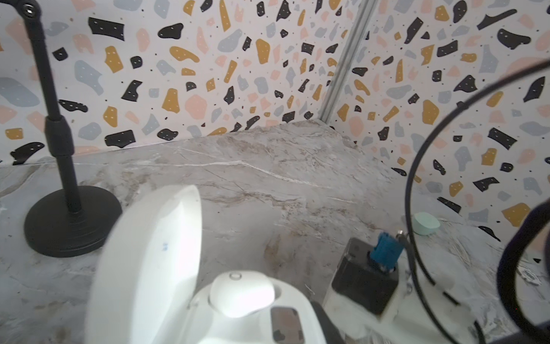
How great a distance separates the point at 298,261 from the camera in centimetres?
40.5

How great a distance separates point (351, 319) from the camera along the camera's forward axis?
15.8 centimetres

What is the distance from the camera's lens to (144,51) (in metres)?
0.446

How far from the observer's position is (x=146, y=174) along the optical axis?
449mm

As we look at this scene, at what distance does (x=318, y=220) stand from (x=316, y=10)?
500 millimetres

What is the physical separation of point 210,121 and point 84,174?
30.7 centimetres

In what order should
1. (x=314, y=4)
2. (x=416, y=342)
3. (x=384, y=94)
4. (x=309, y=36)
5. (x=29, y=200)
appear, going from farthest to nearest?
1. (x=384, y=94)
2. (x=309, y=36)
3. (x=314, y=4)
4. (x=29, y=200)
5. (x=416, y=342)

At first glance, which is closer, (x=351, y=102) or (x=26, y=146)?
(x=26, y=146)

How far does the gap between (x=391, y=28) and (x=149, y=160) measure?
72.5cm

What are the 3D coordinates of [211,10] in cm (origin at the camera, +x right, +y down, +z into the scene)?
(-12.6, -29.3, 48.9)

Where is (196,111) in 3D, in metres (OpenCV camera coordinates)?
(-0.189, -0.132, 0.592)

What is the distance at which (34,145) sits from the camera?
1.317ft

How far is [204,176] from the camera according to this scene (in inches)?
19.41

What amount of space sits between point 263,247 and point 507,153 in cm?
62.3

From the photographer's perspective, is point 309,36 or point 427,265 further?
point 309,36

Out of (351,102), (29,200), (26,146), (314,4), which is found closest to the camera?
(29,200)

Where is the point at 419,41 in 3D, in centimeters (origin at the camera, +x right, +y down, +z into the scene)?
(37.6, -32.1, 72.1)

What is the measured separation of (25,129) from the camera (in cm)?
38.1

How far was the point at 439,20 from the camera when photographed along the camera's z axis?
683 mm

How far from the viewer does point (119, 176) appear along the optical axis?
1.391 ft

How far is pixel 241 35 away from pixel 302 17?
0.600 feet

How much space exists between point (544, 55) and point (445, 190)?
326 millimetres
